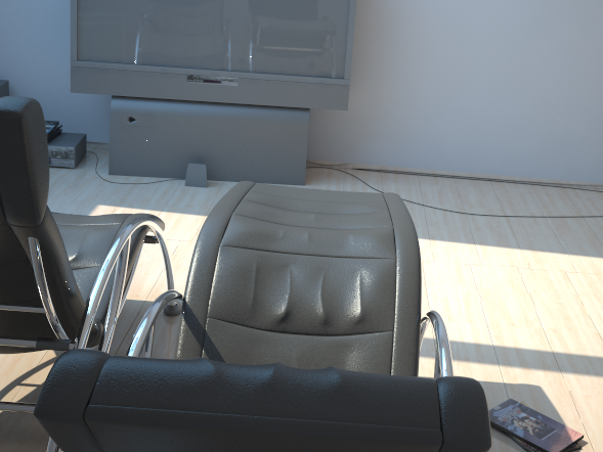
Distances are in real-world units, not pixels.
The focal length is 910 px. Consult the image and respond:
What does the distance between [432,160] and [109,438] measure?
4793 mm

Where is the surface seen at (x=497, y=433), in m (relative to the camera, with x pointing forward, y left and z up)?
(3.19, -0.68, -0.72)

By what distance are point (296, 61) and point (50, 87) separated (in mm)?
1741

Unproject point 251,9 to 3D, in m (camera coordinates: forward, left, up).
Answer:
(5.45, 0.30, 1.31)

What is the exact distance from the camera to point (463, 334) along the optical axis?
390 centimetres

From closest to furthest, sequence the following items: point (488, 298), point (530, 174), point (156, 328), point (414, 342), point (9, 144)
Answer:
1. point (9, 144)
2. point (414, 342)
3. point (156, 328)
4. point (488, 298)
5. point (530, 174)

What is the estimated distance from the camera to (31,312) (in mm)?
2663

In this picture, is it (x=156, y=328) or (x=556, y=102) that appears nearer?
(x=156, y=328)

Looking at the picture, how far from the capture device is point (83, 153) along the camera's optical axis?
6.01m

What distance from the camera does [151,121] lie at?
5631mm

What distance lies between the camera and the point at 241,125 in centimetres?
565

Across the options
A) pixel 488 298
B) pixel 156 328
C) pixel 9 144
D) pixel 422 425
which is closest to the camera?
pixel 422 425

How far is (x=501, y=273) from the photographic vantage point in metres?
4.58

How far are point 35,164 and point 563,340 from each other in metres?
2.58

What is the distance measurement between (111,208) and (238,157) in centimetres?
92

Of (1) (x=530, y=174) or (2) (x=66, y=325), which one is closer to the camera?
(2) (x=66, y=325)

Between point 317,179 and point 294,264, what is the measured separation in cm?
308

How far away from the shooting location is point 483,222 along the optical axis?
5.31 meters

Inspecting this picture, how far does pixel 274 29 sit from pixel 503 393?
2.90 meters

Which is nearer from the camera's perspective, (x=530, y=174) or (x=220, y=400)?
(x=220, y=400)

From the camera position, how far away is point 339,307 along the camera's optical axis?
9.07 ft

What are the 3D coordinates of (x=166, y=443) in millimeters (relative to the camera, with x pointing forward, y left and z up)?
(1573, 223, -361)

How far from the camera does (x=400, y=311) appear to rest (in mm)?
2734
